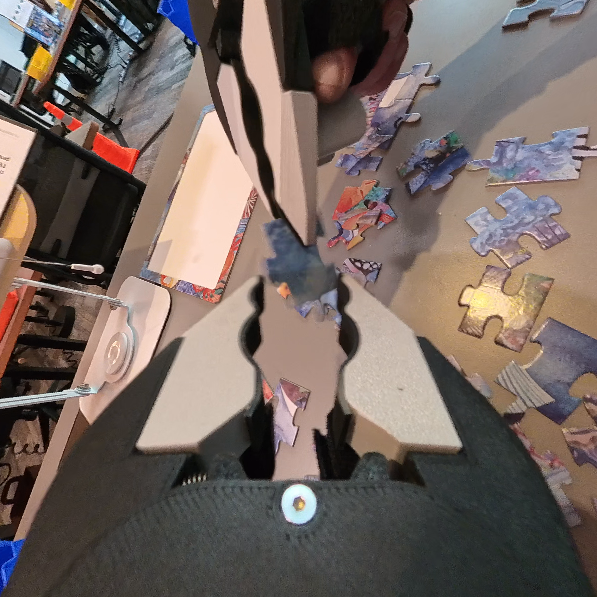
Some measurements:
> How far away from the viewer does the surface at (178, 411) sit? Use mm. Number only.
69
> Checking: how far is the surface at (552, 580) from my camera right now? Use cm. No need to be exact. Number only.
4
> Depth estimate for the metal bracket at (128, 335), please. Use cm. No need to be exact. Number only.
42
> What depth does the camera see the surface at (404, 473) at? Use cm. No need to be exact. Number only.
6
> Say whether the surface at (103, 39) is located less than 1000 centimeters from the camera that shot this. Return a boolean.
True
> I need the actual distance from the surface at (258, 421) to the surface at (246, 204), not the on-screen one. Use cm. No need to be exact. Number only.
31
